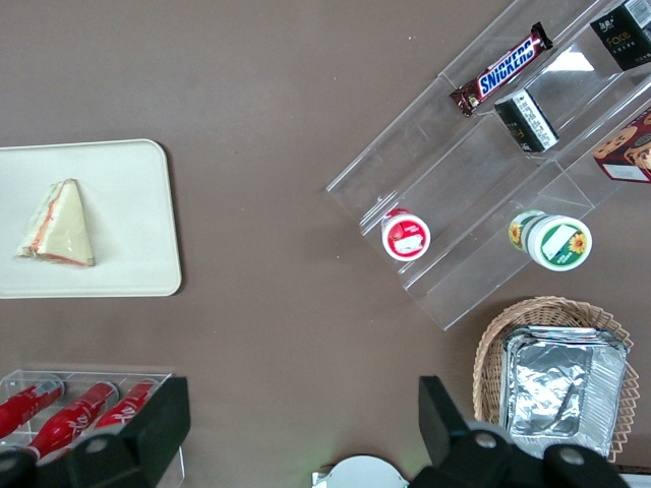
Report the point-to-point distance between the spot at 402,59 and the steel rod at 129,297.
no steel rod visible
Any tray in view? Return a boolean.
true
